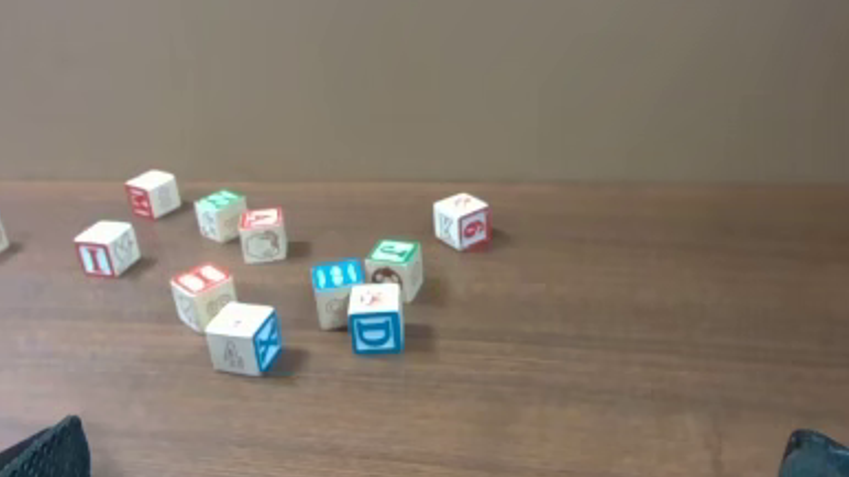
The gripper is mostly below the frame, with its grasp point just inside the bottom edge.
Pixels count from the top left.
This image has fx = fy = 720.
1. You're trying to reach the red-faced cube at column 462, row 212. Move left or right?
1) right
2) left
1)
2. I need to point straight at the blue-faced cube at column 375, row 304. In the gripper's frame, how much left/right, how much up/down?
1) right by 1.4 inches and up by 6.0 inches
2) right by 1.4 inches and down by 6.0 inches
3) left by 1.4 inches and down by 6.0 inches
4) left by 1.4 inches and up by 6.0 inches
3)
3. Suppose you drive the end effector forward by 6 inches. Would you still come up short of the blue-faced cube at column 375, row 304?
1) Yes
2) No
1)
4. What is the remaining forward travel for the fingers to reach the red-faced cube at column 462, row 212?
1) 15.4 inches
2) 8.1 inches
1)
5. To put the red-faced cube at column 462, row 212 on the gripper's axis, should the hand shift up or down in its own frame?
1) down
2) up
1)
